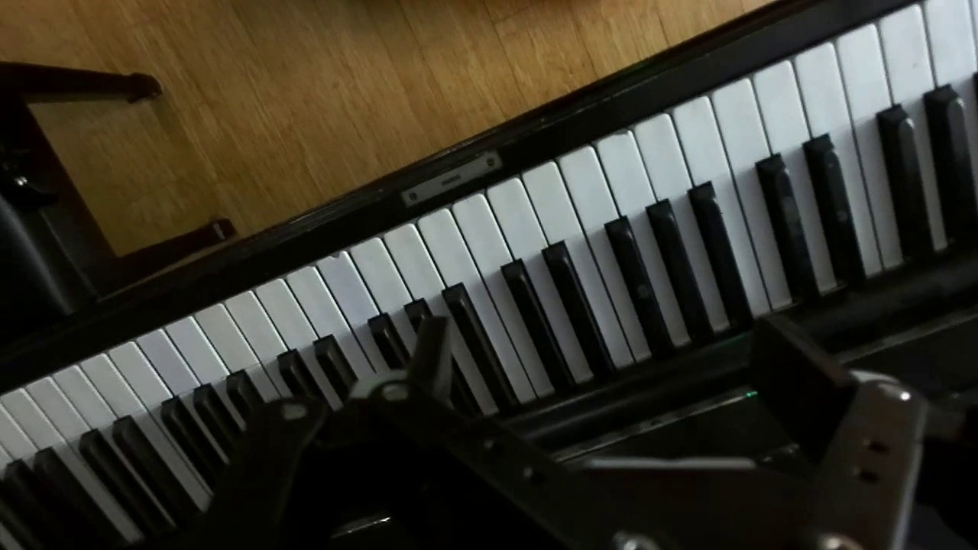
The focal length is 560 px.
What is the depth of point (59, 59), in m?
1.072
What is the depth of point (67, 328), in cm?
40.6
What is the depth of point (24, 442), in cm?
40.5
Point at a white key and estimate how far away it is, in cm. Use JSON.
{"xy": [697, 131], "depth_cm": 32.6}
